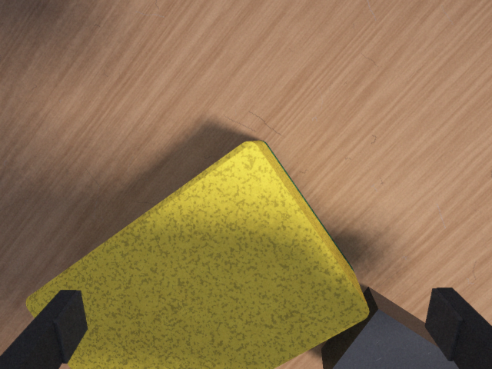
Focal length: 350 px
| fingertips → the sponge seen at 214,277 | 20 millimetres |
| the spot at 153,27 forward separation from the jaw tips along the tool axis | 76 millimetres |
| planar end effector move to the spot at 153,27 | 44 millimetres to the left, 89 millimetres up |
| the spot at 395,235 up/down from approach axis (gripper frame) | 4 millimetres up |
